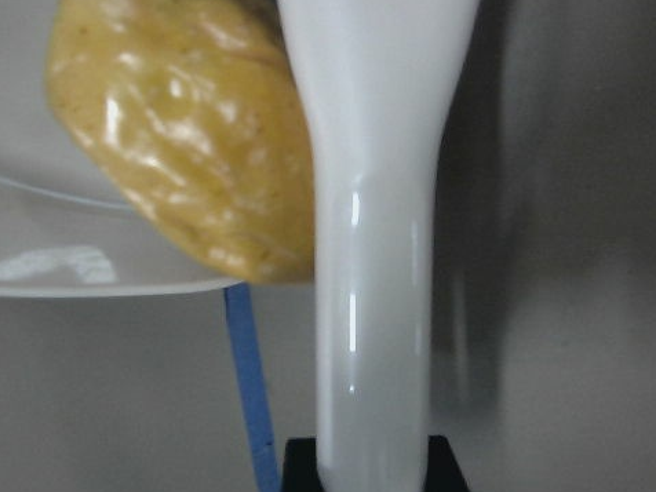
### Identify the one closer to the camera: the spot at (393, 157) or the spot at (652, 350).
the spot at (393, 157)

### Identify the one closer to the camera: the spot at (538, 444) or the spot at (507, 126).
the spot at (507, 126)

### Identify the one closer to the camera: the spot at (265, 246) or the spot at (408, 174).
the spot at (408, 174)

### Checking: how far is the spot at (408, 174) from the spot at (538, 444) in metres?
0.120 m

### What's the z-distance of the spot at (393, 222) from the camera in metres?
0.123 m

